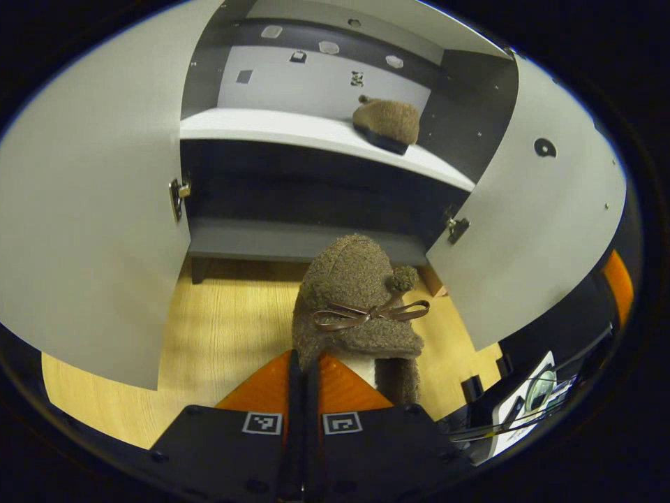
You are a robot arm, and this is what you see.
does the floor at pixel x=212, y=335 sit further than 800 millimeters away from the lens No
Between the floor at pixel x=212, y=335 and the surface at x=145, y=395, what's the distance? 24.5 centimeters
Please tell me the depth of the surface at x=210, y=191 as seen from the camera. 55.0 centimeters
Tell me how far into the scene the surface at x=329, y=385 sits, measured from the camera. 8.4 centimeters
